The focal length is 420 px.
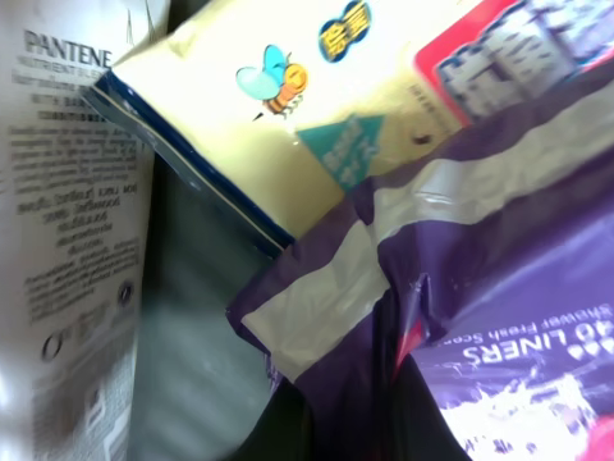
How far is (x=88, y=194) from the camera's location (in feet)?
0.348

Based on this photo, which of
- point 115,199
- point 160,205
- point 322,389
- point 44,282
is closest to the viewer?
point 322,389

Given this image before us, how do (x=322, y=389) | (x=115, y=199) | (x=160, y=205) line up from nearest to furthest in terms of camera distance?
1. (x=322, y=389)
2. (x=115, y=199)
3. (x=160, y=205)

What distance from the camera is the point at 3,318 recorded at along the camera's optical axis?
0.090 m

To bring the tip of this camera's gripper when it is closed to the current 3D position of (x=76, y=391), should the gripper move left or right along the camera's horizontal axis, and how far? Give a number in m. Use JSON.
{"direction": "left", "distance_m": 0.066}

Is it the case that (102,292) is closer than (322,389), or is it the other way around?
(322,389)

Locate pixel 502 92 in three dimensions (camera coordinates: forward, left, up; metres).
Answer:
(0.106, -0.052, 0.037)

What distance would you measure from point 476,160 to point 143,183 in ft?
0.311

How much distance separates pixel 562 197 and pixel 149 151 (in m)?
0.113

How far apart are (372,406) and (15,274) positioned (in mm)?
77

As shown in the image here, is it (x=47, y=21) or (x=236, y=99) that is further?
(x=236, y=99)

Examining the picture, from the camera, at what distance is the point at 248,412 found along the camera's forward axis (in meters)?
0.168

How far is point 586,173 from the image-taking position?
83 millimetres

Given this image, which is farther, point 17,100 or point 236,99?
point 236,99

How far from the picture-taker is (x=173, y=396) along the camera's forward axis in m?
0.162

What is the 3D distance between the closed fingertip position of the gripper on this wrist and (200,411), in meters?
0.092

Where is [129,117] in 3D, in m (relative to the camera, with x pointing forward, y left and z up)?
(0.108, 0.044, 0.028)

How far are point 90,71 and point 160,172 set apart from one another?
0.142 ft

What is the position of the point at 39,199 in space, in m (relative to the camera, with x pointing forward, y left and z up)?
(0.092, 0.057, 0.007)

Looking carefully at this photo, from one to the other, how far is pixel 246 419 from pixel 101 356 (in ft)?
0.236

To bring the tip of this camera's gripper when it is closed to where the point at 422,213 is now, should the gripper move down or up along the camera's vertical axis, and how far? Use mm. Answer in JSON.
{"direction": "up", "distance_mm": 38}

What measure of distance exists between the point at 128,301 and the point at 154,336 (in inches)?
1.20

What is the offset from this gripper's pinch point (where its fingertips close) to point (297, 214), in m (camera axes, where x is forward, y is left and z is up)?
(0.023, 0.009, 0.038)

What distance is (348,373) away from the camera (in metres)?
0.074

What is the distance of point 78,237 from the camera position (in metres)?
0.104

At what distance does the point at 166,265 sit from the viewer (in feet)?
0.489

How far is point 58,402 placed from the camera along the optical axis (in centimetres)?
10.5
